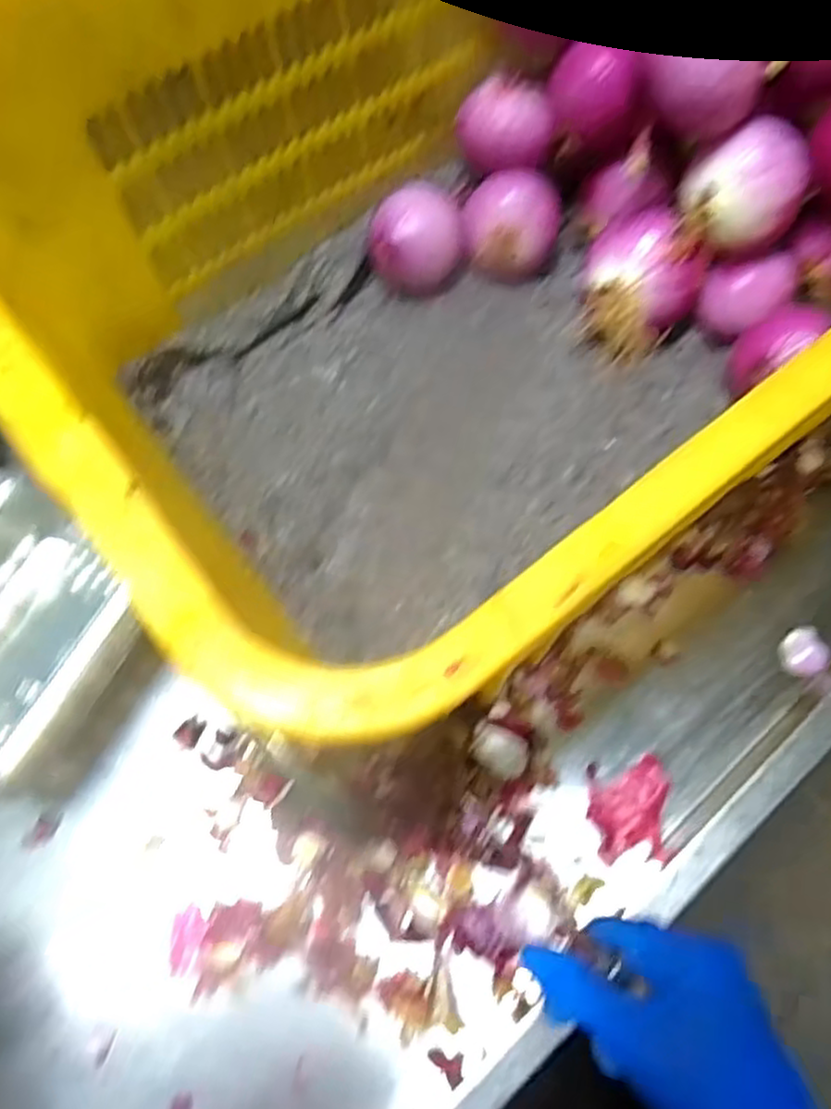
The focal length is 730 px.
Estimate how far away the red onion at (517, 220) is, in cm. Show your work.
Edge pixels: (513, 169), (513, 283)
Real size: about 9.6 cm
Apparent size = 283 - 169 = 114 px
Distance from the camera = focal length * real size / apparent size = 730 * 9.6 / 114 = 61.5 cm
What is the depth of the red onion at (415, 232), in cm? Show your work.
Edge pixels: (416, 181), (415, 297)
Real size: about 9.7 cm
Apparent size = sqrt((416 - 415)^2 + (297 - 181)^2) = 116 px
Distance from the camera = focal length * real size / apparent size = 730 * 9.7 / 116 = 61.0 cm
